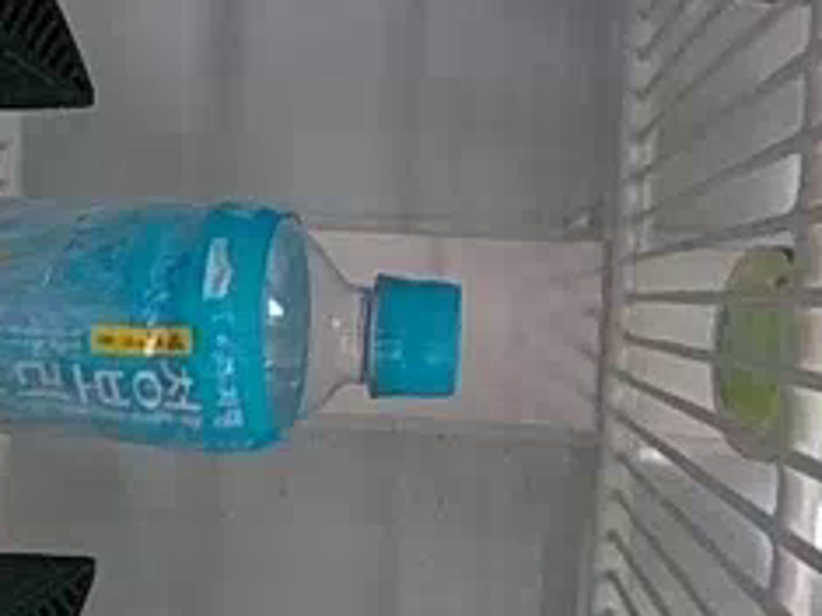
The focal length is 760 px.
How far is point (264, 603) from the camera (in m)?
0.36
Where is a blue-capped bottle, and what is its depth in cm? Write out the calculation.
Location: (148, 323)
Opposite edges: (96, 431), (105, 207)
Apparent span = √((105 - 96)² + (431 - 207)²) = 224 px
Actual span ≈ 5.4 cm
Depth = focal length · actual span / apparent span = 760 · 5.4 / 224 = 18.3 cm
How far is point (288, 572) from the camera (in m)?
0.36
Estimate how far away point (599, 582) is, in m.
0.33
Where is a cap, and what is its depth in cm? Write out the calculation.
Location: (417, 306)
Opposite edges: (416, 281), (416, 393)
Apparent span = 393 - 281 = 112 px
Actual span ≈ 2.8 cm
Depth = focal length · actual span / apparent span = 760 · 2.8 / 112 = 19.0 cm
